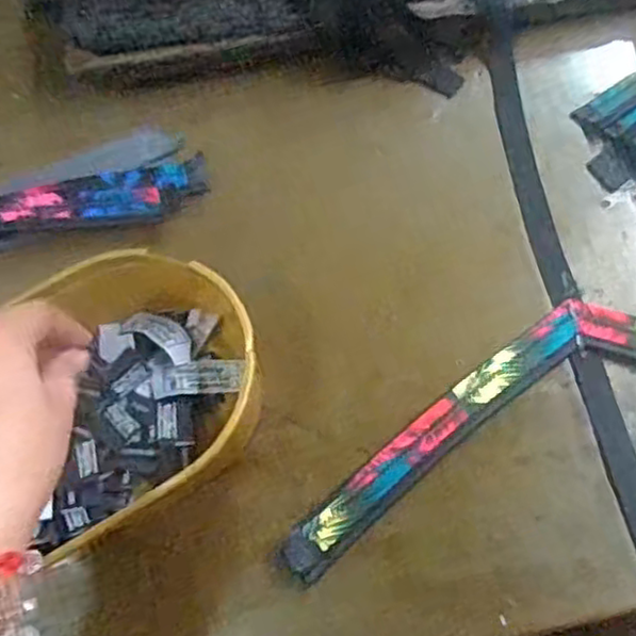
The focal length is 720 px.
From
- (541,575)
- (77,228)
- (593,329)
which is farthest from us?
(77,228)

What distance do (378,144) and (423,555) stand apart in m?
0.258

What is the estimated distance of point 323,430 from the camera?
0.411 metres

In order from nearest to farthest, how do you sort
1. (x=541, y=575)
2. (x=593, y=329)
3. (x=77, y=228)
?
(x=541, y=575), (x=593, y=329), (x=77, y=228)

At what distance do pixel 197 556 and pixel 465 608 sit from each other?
0.465 feet

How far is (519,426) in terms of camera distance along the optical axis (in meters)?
0.390

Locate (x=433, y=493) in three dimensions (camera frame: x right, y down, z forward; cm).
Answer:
(6.2, 9.5, 38.2)

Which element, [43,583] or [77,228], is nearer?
[43,583]

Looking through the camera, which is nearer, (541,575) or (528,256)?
(541,575)

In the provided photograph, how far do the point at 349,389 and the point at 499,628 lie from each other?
0.495 feet

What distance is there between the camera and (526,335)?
405 mm

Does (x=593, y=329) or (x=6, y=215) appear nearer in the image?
(x=593, y=329)

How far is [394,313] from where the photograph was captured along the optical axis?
17.17 inches

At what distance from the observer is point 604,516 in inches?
14.46

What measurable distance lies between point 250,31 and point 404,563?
0.340m

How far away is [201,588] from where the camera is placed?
384 millimetres

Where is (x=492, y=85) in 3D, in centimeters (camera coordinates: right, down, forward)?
(11.8, -15.6, 47.3)

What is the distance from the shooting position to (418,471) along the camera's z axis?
384 millimetres

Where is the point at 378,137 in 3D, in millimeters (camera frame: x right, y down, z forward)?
(41, -118, 473)

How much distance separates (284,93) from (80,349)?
0.220 meters

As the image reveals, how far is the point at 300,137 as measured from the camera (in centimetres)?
47.8

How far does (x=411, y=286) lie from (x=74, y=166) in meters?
0.221

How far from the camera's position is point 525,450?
38.5cm
